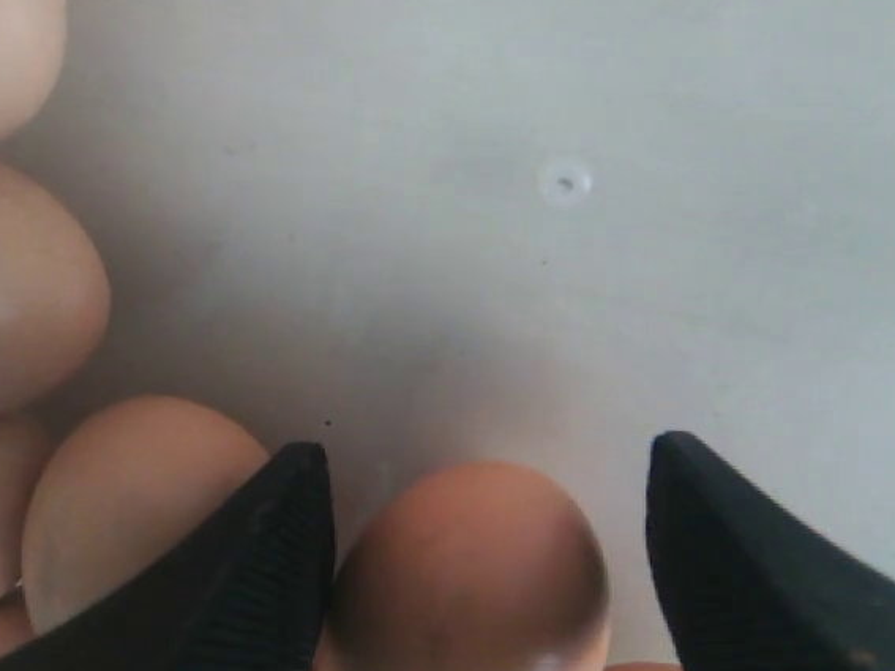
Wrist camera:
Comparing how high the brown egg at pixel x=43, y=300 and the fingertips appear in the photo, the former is higher.
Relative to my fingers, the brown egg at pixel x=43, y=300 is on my left.
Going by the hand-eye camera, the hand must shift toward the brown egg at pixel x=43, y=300 up.
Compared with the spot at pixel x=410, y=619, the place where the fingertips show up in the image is higher.
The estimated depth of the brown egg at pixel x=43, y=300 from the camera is 109 mm.
